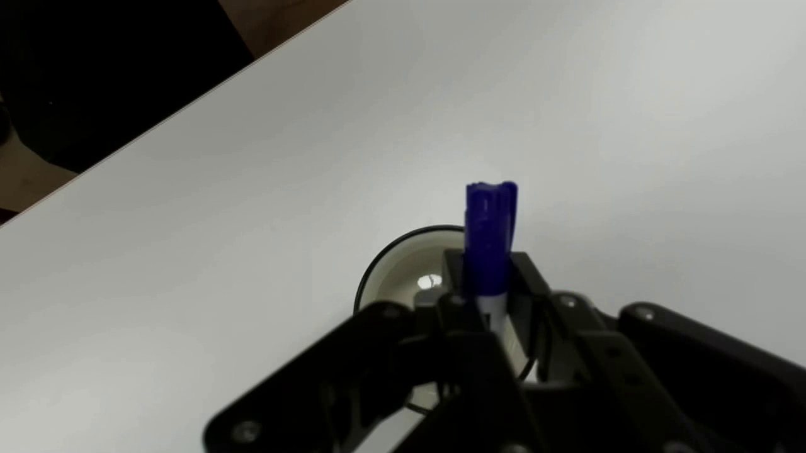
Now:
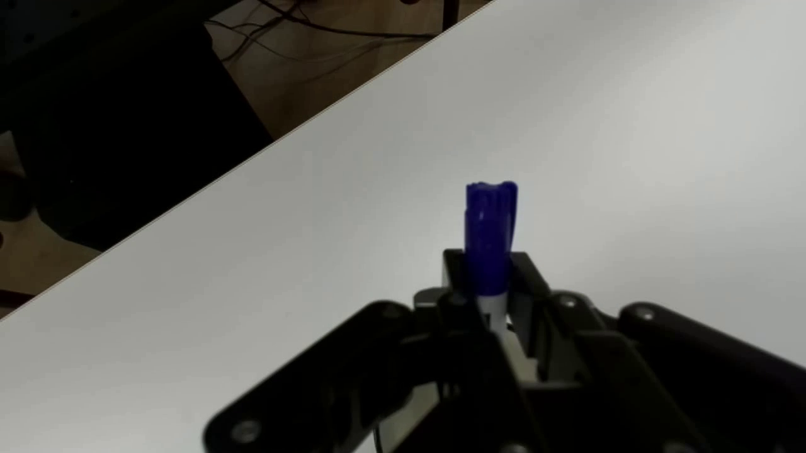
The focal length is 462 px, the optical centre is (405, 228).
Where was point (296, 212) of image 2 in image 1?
[278, 128]
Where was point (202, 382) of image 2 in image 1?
[193, 288]
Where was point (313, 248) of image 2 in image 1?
[296, 163]
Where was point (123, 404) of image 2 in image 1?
[119, 308]
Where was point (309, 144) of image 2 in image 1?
[290, 58]
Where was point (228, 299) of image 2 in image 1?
[215, 212]
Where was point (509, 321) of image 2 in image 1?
moved
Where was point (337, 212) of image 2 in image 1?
[319, 128]
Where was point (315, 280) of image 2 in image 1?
[299, 194]
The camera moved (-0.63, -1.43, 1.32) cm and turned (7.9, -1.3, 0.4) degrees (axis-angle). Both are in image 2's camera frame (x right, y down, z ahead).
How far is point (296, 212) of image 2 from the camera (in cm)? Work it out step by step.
Match in image 1: (278, 128)
Lens distortion: small
Without the rotation = (278, 128) rotated by (-7.9, 1.3, -0.4) degrees = (291, 194)
Disparity in y = 194 - 212 = -18 px
Pixels from centre = 194 - 228 = -34 px
Depth = (focal length * move down - pixels from centre * move ahead) / disparity = (462 * (-1.43) - (-34) * 1.32) / (-18) = (-660.66 - (-44.88)) / (-18) = -615.78 / (-18) = 34.2 cm
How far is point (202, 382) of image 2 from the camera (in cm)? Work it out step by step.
Match in image 1: (193, 288)
Lens distortion: small
Without the rotation = (193, 288) rotated by (-7.9, 1.3, -0.4) degrees = (200, 355)
Disparity in y = 355 - 382 = -27 px
Pixels from centre = 355 - 228 = 127 px
Depth = (focal length * move down - pixels from centre * move ahead) / disparity = (462 * (-1.43) - 127 * 1.32) / (-27) = (-660.66 - 167.64) / (-27) = -828.3 / (-27) = 30.7 cm
